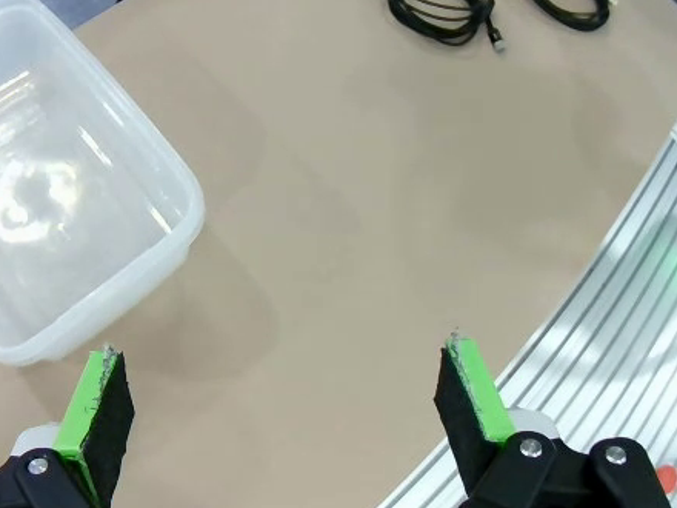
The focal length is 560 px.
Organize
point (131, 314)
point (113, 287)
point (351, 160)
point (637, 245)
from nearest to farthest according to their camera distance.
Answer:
point (113, 287), point (131, 314), point (351, 160), point (637, 245)

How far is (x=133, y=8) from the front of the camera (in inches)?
23.36

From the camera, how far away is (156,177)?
465mm

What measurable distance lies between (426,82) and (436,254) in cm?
21.2

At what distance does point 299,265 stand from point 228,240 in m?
0.070

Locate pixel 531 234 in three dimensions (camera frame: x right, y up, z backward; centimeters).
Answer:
(20.7, 1.8, -57.5)

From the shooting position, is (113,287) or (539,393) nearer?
(113,287)

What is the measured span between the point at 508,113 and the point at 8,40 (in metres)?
0.562

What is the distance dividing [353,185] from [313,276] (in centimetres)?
10.5

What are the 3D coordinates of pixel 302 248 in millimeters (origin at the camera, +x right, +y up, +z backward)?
(-34, 5, -525)

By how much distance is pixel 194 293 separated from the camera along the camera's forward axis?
1.614 ft

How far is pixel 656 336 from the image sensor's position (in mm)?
728

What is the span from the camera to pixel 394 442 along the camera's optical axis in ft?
1.567

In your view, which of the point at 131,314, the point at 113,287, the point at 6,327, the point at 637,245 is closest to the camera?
the point at 113,287

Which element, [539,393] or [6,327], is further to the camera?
[539,393]

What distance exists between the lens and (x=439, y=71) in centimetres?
63.0

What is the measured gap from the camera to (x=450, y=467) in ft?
2.036

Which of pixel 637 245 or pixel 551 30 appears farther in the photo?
pixel 637 245

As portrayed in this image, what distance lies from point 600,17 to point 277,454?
2.358ft

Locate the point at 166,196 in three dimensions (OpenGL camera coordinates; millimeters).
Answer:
(-142, 47, -448)

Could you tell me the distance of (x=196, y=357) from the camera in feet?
1.548

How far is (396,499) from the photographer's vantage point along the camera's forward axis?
598 millimetres

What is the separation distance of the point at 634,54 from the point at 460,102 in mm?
341
